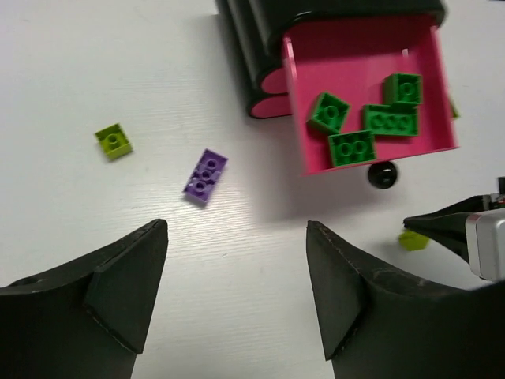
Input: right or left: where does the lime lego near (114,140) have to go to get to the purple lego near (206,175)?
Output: right
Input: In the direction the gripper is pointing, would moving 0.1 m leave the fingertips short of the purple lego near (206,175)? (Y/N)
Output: Y
